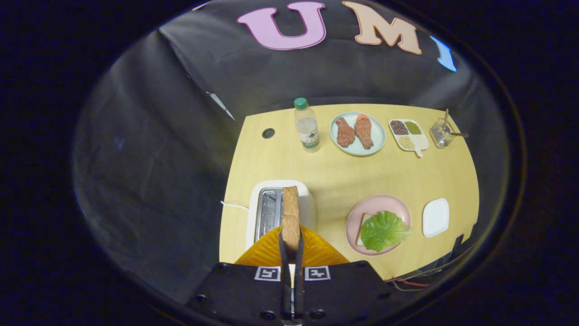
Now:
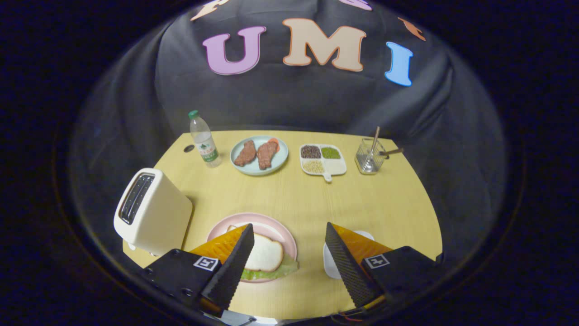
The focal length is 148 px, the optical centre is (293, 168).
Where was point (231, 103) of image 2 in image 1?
[300, 79]
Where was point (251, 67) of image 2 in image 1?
[318, 41]
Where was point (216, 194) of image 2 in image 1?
[334, 180]
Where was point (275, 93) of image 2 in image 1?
[349, 67]
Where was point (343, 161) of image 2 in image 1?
[424, 136]
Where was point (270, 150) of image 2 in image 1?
[367, 128]
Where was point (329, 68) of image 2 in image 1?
[395, 49]
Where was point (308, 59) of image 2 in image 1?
[379, 40]
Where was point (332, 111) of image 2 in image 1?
[401, 85]
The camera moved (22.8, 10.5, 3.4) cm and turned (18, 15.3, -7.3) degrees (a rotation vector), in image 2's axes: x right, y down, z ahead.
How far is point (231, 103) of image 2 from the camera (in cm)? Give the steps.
Same point in image 1: (300, 79)
Lens distortion: too large to triangulate
Estimated depth ≈ 64.8 cm
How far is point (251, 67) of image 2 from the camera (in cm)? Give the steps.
Same point in image 1: (318, 41)
Lens distortion: too large to triangulate
Estimated depth ≈ 49.7 cm
